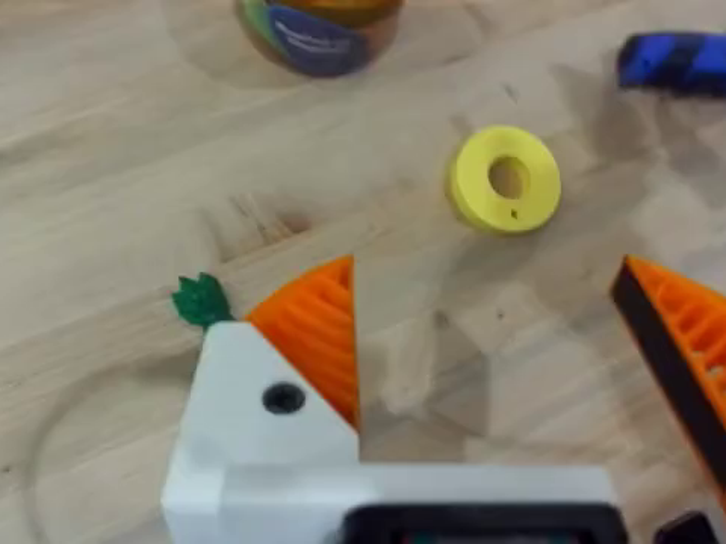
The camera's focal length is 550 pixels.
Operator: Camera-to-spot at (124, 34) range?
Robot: about 45.9 cm
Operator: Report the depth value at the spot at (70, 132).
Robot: about 42.2 cm
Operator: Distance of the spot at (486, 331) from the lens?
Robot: about 43.9 cm
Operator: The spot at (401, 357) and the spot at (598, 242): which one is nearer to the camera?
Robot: the spot at (401, 357)
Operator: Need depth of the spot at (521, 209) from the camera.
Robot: about 46.0 cm
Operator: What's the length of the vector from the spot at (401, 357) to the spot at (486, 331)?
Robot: about 7.3 cm
